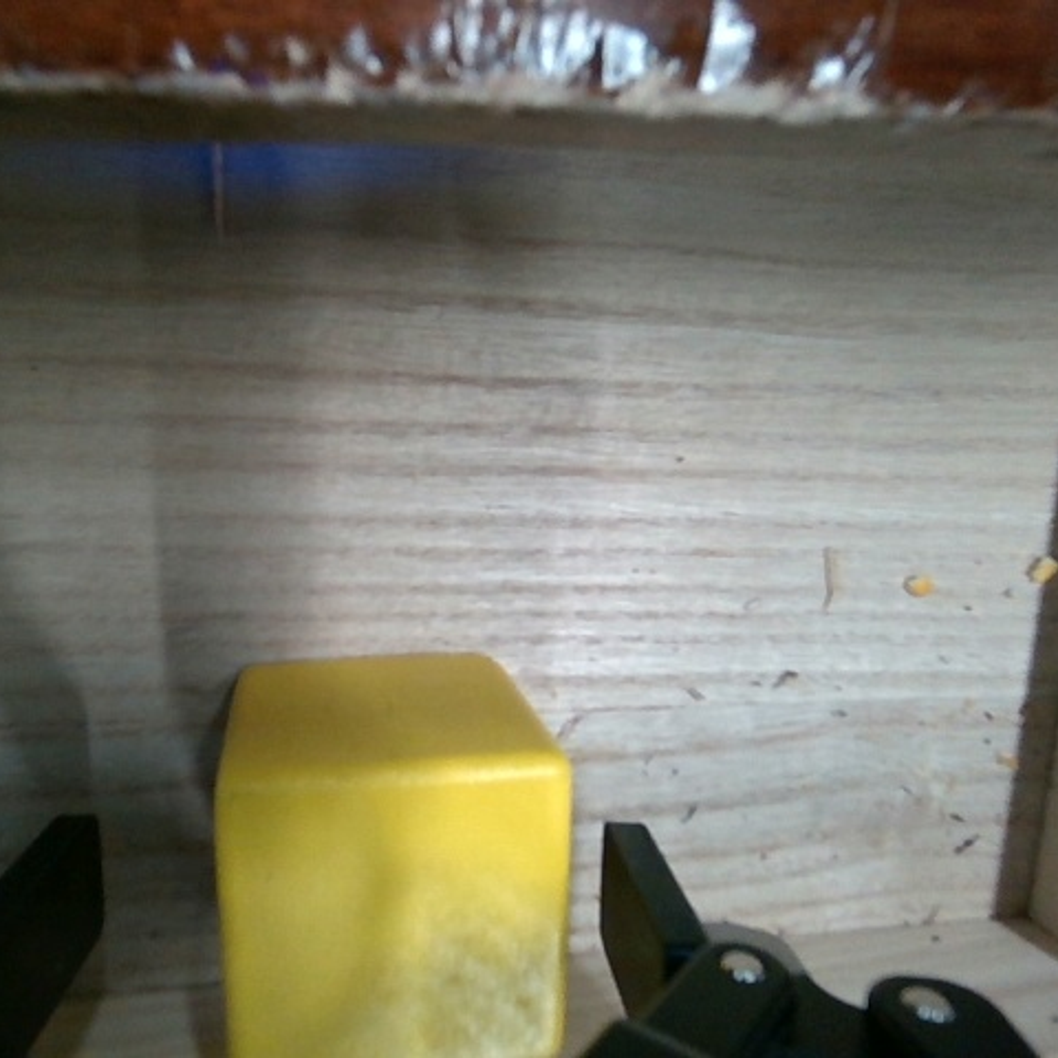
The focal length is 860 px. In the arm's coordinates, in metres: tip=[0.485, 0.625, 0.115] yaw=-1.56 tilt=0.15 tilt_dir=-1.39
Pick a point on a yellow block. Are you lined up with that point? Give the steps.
Yellow block: at (391, 847)
Spot straight below the gripper: (359, 842)
Gap right in the picture ≈ 0.000 m
Gap up in the picture ≈ 0.021 m
Picture right, in the arm's axes = (cos(yaw), sin(yaw)) = (cos(-1.56), sin(-1.56)) = (0.011, -1.000)
Picture up, in the arm's axes = (-sin(yaw), cos(yaw)) = (1.000, 0.011)
Move = gap right × picture right + gap up × picture up = 0.000 × (0.011, -1.000) + 0.021 × (1.000, 0.011) = (0.021, 0.000) m
Goal = tip + move = (0.485, 0.625) + (0.021, 0.000) = (0.506, 0.625) m
Length of the move = √(0.021² + 0.000²) = 0.021 m
Lined up (within 0.02 m)? 0.021 ≥ 0.02, so no
